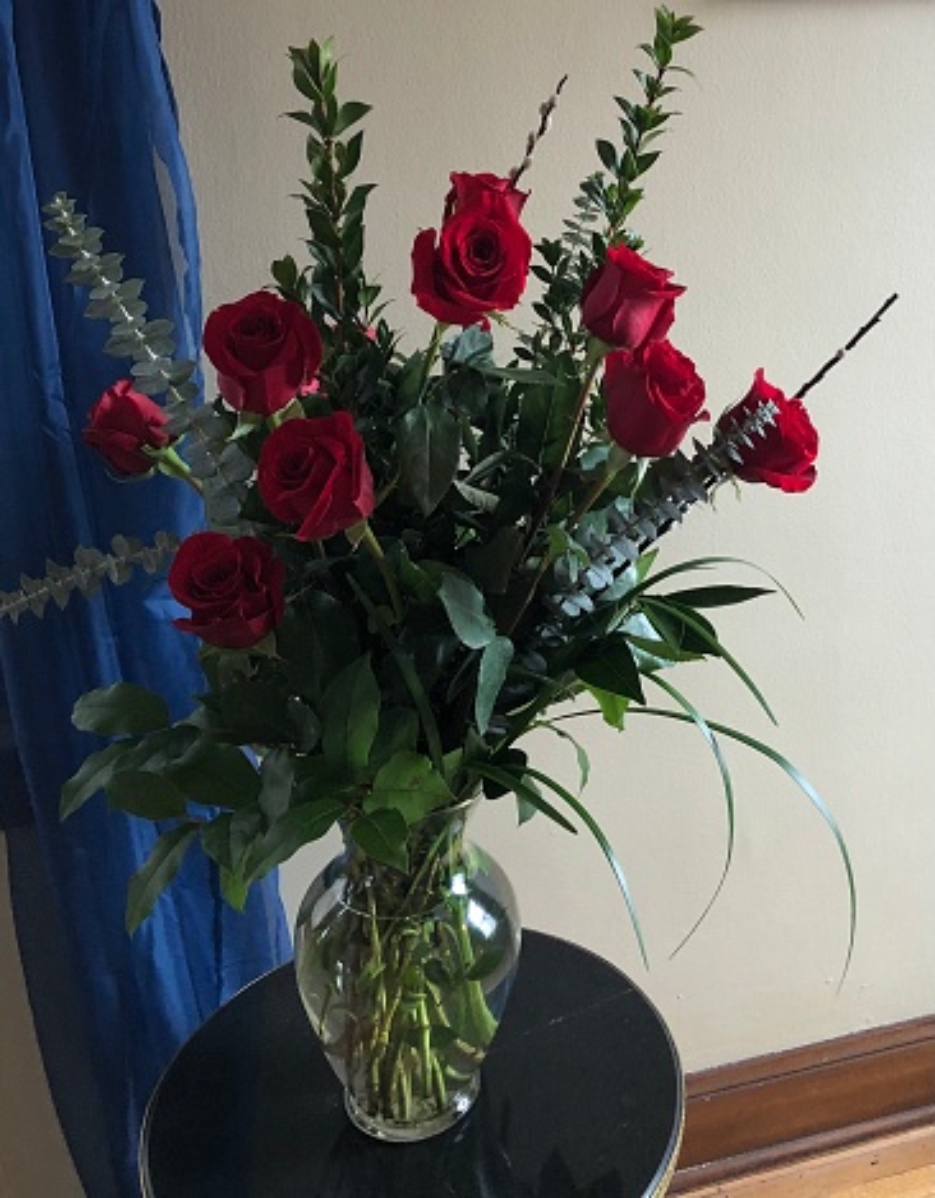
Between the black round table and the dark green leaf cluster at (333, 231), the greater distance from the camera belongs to the black round table.
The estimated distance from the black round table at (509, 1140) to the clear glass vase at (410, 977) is 0.20 m.
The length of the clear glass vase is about 0.25 m.
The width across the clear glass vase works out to 0.17 m.
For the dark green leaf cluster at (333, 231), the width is 0.07 m.
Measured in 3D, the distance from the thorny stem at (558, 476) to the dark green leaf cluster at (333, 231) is 0.23 m.
